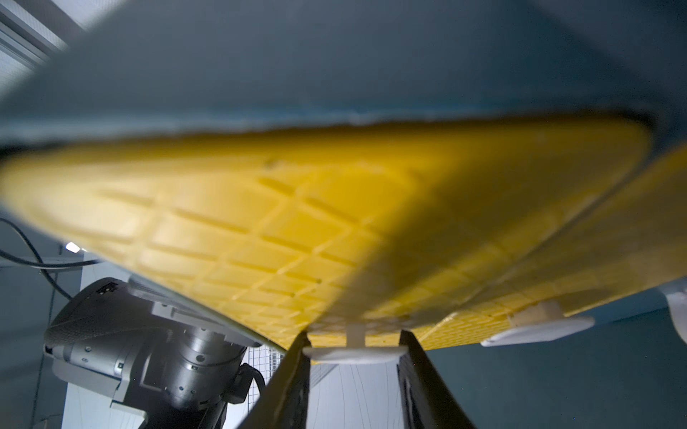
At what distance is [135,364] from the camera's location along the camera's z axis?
176 millimetres

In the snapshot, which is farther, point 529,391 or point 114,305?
point 529,391

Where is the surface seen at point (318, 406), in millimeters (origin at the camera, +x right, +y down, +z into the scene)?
(-78, 511, 677)

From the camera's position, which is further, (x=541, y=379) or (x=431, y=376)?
(x=541, y=379)

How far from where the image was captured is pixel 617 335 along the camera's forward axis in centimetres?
17.1

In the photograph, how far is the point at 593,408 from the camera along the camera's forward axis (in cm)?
18.9

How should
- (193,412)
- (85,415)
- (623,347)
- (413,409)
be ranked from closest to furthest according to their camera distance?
(413,409)
(623,347)
(193,412)
(85,415)

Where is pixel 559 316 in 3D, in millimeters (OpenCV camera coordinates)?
(80, 36, 90)

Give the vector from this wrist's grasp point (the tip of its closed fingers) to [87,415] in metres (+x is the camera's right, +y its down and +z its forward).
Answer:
(-0.710, 0.469, 0.564)

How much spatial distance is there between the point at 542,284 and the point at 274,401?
0.089 m

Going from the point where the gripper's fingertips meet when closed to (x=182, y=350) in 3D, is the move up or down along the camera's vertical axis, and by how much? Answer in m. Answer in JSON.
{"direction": "down", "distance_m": 0.045}

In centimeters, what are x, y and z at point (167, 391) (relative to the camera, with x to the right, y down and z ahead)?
(-13.5, 12.7, 18.2)

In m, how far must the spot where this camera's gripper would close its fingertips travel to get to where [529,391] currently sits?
0.278

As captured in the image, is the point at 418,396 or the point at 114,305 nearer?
the point at 418,396

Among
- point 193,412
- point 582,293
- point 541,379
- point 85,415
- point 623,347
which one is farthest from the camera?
point 85,415

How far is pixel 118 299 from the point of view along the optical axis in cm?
17.3

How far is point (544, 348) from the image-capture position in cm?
23.2

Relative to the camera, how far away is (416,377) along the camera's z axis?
2.71 inches

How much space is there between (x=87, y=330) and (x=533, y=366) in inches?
15.30

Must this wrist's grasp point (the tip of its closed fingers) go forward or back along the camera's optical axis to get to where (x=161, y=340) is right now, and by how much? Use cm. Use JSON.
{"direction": "forward", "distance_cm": 8.8}

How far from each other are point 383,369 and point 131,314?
69.8 cm

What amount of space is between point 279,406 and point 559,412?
288 millimetres

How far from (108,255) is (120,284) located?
0.590ft

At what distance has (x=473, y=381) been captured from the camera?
355mm

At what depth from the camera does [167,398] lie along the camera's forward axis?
7.24 inches

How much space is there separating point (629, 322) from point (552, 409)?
0.396ft

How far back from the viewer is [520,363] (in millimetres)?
264
